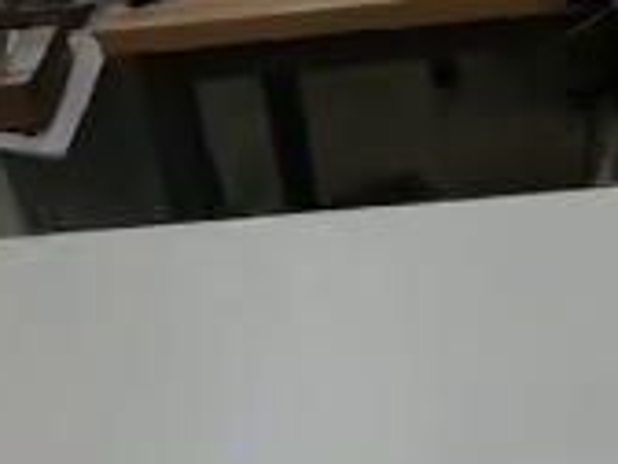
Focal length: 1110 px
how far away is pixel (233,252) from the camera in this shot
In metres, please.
About 0.615 metres
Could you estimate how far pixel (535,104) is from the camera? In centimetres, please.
About 234.5 centimetres
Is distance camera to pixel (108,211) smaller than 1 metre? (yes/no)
No
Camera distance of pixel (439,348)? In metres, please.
About 0.533 metres
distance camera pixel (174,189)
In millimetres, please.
About 1284 millimetres
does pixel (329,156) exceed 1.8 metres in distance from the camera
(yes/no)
Yes
